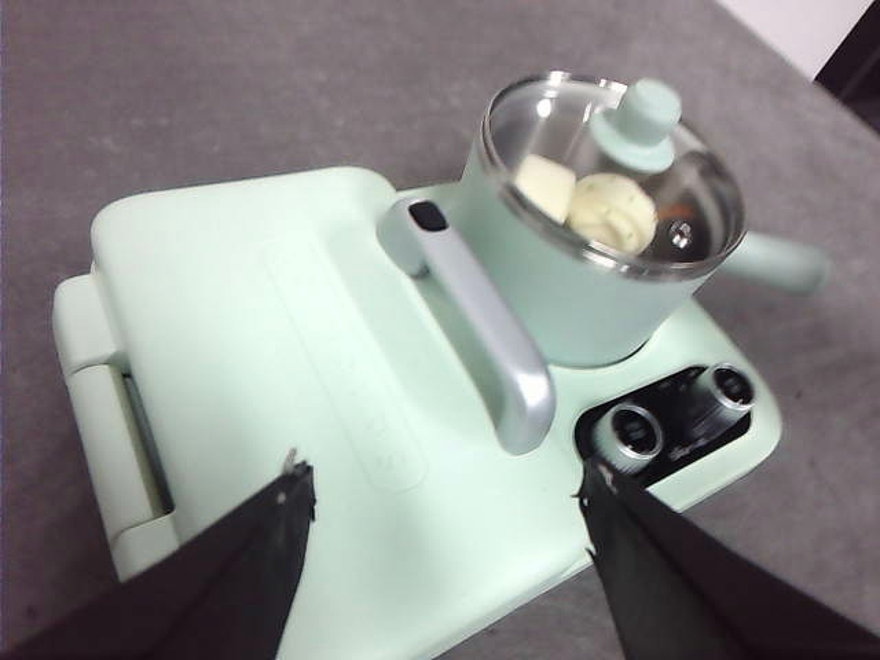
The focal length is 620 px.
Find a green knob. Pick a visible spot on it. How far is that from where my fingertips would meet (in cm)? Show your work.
Where the fingertips would meet: at (455, 480), depth ~ 12.3 cm
Green knob: at (630, 131), depth ~ 32.4 cm
Forward = object depth - fingertip depth = 32.4 - 12.3 = 20.1 cm
Right of the fingertips ~ 9.2 cm
Down from the fingertips ~ -13.3 cm
Total distance = sqrt(forward**2 + right**2 + down**2) = sqrt(20.1**2 + 9.2**2 + (-13.3)**2) = 25.8 cm
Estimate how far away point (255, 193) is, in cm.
33.9
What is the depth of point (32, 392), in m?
0.334
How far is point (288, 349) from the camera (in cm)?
28.7
